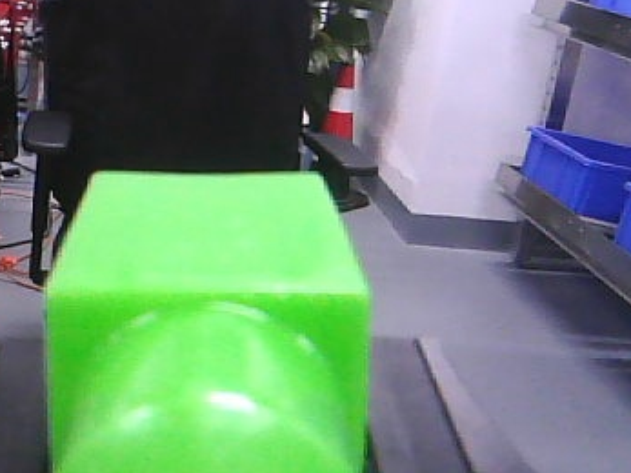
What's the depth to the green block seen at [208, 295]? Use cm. 8.9 centimeters
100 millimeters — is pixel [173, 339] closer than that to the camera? yes
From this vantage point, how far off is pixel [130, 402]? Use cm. 8.0 centimeters
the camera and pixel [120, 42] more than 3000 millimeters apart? no
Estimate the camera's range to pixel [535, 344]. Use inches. 103.3 inches
